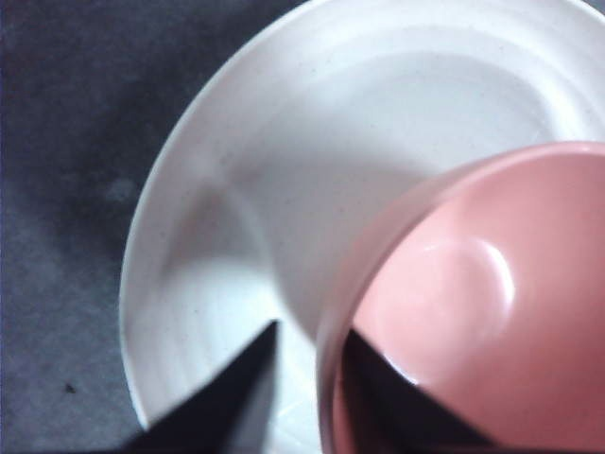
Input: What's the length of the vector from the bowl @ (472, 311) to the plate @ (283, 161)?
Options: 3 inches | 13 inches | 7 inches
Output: 3 inches
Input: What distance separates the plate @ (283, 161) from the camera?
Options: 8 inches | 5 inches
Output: 5 inches
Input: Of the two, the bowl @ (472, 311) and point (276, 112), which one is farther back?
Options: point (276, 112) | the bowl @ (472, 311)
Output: the bowl @ (472, 311)
